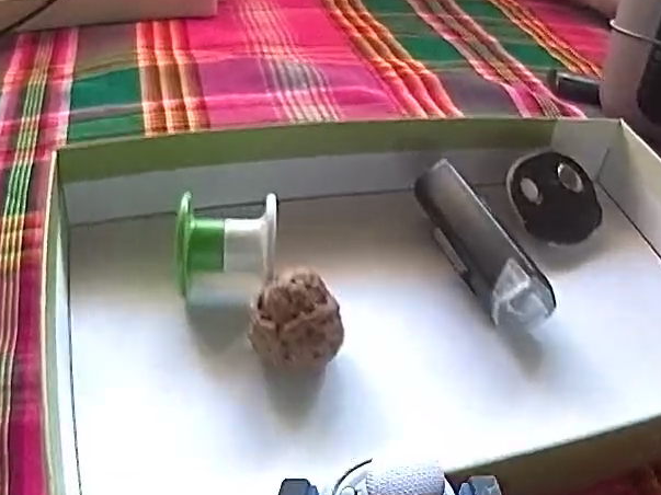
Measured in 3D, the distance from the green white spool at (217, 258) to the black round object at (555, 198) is 13.8 cm.
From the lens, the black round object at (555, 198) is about 26.3 cm away.
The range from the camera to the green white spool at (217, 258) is 20.2 cm.
